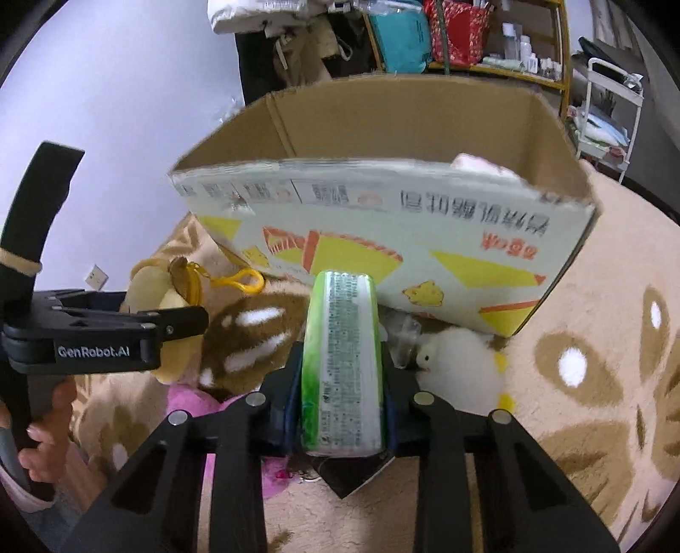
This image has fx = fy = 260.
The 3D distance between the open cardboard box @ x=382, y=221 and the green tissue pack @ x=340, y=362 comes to 5.9 cm.
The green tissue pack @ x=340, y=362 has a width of 2.8 cm.
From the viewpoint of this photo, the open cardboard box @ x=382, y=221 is 10.7 cm away.
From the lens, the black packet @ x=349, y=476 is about 10.5 cm away.
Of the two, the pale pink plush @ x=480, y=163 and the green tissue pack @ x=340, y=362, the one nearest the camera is the green tissue pack.
